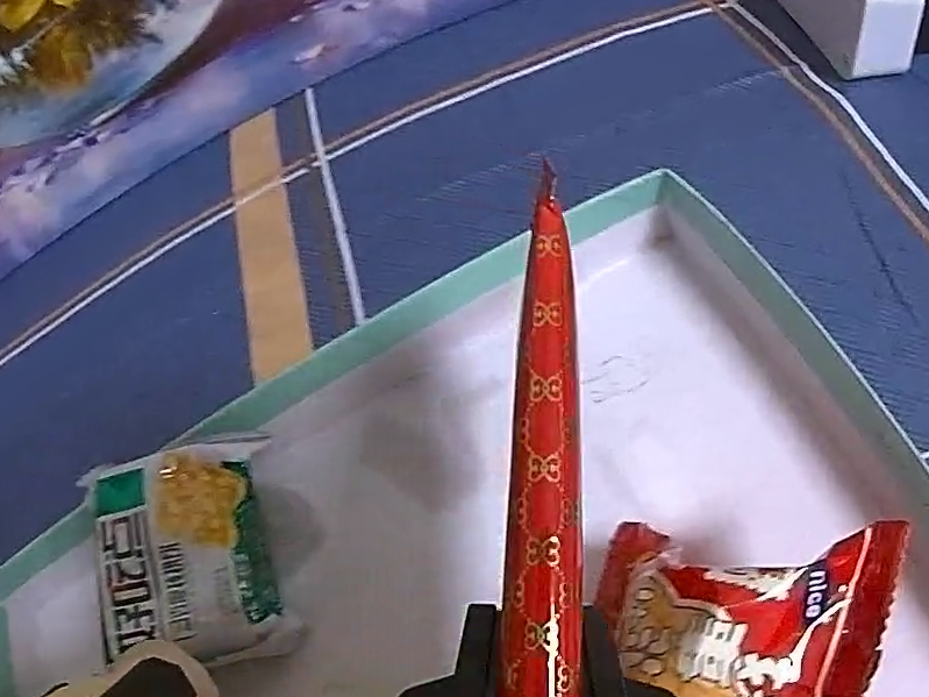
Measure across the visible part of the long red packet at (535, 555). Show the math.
Physical size ≈ 1.1 cm
Edges: (505, 554), (582, 557)
Size in the image = √((582 - 505)² + (557 - 554)²) = 77 px
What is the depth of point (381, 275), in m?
0.257
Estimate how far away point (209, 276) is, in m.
0.282
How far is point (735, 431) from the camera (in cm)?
19.9
